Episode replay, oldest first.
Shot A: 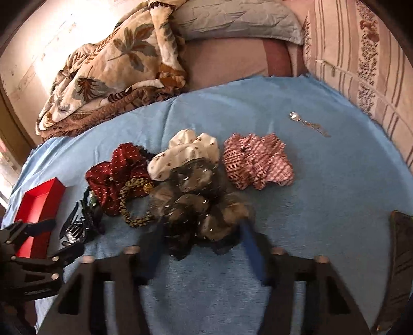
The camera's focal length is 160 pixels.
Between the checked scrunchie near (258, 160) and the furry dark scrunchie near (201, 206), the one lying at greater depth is the checked scrunchie.
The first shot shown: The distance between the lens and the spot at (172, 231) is 11 cm.
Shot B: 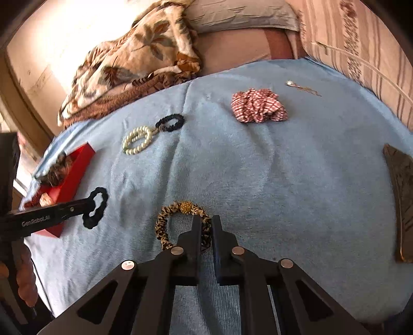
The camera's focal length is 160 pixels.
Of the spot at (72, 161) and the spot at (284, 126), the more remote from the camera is the spot at (72, 161).
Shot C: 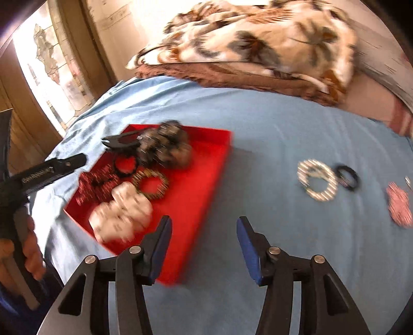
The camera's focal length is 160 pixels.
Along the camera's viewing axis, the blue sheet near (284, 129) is 28 cm out.
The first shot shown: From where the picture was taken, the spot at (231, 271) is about 12 cm away.
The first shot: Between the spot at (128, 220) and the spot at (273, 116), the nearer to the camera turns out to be the spot at (128, 220).
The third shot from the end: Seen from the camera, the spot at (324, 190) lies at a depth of 14 cm.
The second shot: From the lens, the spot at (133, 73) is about 41 cm away.
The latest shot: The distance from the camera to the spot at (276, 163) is 24 cm.
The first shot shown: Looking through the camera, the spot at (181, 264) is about 14 cm away.
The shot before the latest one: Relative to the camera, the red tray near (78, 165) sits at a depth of 27 cm.
